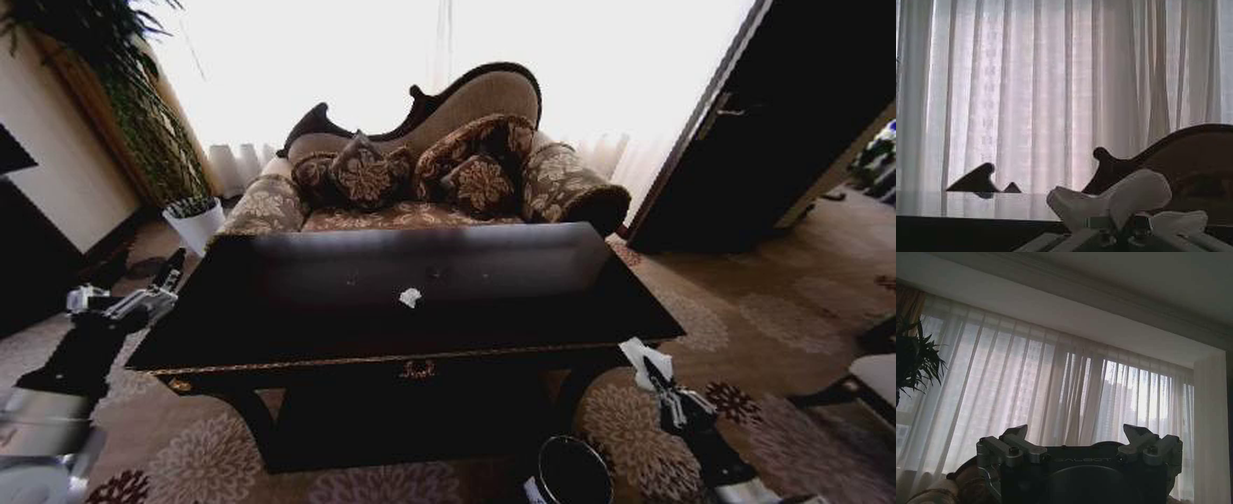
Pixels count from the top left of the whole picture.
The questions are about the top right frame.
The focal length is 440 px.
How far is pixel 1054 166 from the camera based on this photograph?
104.82 inches

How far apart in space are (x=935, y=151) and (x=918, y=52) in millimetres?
676

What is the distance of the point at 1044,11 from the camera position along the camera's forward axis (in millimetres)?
2798

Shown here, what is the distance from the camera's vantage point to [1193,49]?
257.0 centimetres

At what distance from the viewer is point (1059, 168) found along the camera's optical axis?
265.6 cm

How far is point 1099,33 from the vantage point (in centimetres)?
269.5

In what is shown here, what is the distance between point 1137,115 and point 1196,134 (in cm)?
72.0

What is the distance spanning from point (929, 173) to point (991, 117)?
53.4 centimetres

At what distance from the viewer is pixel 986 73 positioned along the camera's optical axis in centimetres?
283.8

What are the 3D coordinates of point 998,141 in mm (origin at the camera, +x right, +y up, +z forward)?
(-402, -97, 2765)

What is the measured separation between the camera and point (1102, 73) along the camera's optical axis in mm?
2661

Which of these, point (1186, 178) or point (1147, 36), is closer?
point (1186, 178)

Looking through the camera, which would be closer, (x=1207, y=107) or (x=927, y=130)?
(x=1207, y=107)

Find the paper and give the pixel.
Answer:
[1111, 197]

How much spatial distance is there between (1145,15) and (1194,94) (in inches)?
22.28

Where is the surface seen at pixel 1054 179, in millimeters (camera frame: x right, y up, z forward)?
(-52, -313, 2626)

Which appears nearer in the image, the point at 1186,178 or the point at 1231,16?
the point at 1186,178

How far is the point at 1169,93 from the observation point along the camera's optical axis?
256.3cm
